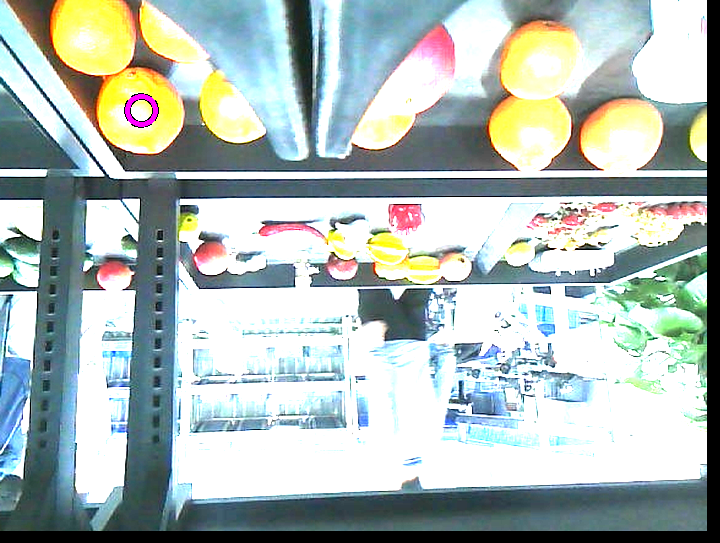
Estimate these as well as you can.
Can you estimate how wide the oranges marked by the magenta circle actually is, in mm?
90

